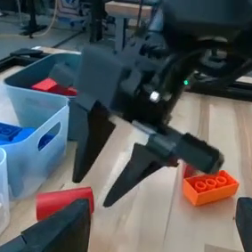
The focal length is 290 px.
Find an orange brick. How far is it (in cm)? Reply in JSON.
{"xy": [210, 185], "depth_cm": 35.9}
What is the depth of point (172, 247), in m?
0.30
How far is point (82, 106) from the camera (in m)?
0.27
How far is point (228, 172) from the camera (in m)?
0.43
